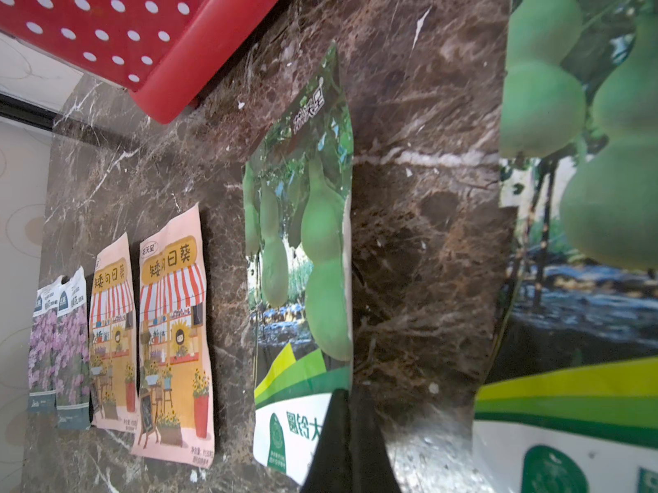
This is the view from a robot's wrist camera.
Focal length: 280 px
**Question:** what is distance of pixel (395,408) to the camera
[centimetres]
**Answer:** I'd estimate 12.0 cm.

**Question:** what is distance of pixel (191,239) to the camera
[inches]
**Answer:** It's 9.1 in away.

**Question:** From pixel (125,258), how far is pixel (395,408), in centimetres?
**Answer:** 29.6 cm

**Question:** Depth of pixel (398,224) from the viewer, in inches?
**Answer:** 5.0 in or so.

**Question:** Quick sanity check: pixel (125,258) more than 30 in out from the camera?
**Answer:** no

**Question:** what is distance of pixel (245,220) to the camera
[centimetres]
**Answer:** Looks like 19.0 cm.

